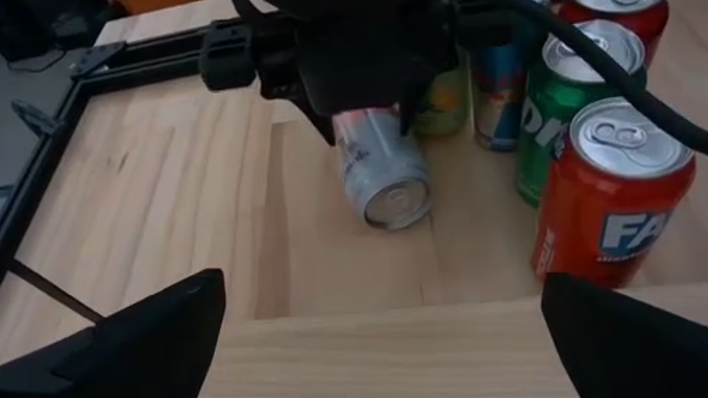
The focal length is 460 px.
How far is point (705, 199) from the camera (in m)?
0.323
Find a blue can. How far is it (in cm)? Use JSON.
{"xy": [499, 62], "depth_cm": 31.6}
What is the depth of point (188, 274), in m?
0.373
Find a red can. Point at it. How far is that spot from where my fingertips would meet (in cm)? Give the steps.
Where the fingertips would meet: pixel (389, 294), depth: about 11.0 cm
Red can: pixel (621, 174), depth: about 21.3 cm
Forward = object depth - fingertip depth = 21.3 - 11.0 = 10.3 cm
Right of the fingertips: about 11.9 cm
Down from the fingertips: about -3.8 cm
Straight-line distance = sqrt(forward^2 + right^2 + down^2) = sqrt(10.3^2 + 11.9^2 + (-3.8)^2) = 16.2 cm
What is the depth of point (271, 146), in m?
0.447
